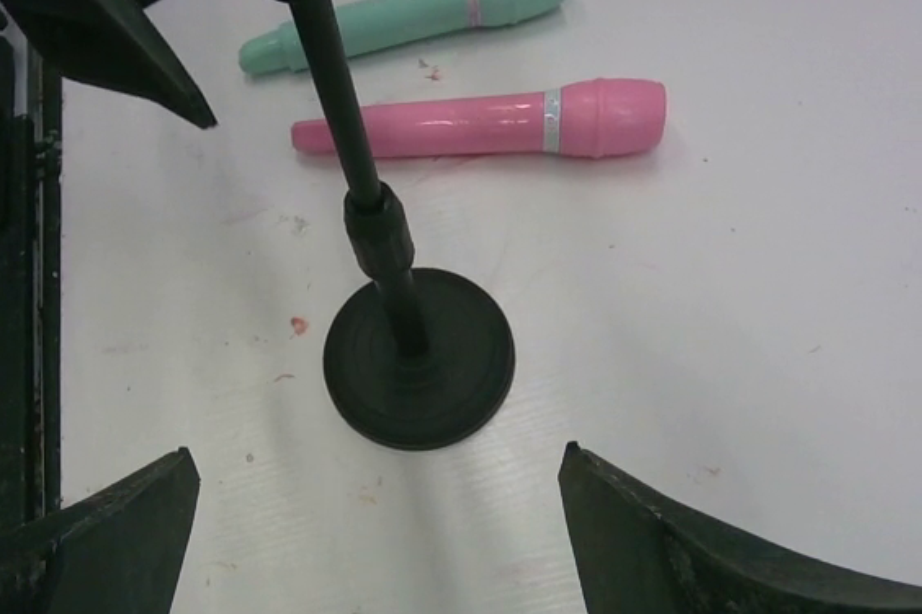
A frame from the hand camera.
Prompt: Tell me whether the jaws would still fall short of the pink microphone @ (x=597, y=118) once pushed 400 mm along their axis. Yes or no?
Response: No

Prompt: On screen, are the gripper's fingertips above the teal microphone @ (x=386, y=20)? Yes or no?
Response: No.

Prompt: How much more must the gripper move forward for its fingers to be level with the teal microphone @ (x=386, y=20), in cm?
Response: I'd say 39.8 cm.

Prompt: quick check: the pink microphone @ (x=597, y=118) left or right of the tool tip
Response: Confirmed: right.

